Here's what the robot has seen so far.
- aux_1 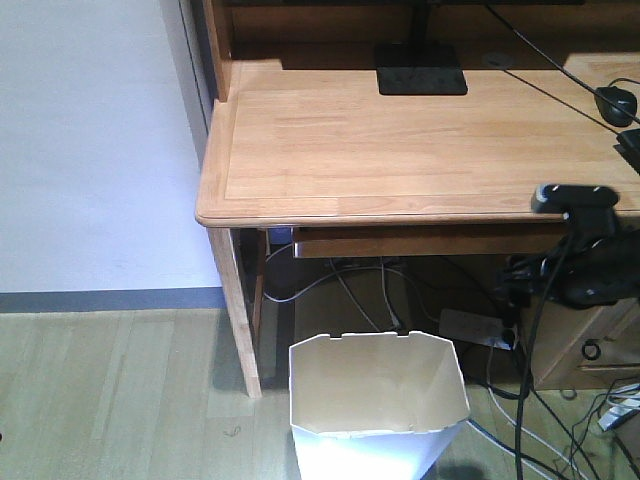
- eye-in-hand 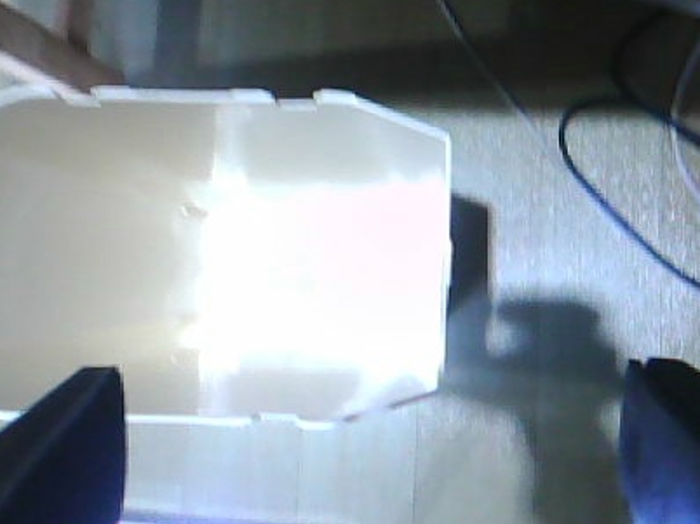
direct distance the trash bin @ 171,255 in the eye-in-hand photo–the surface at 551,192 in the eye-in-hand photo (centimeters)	42.9
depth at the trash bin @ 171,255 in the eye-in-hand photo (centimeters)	77.9
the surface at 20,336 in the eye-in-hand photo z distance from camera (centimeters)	59.1
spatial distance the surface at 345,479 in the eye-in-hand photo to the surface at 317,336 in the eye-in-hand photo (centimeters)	19.6
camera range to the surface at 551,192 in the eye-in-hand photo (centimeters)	95.3
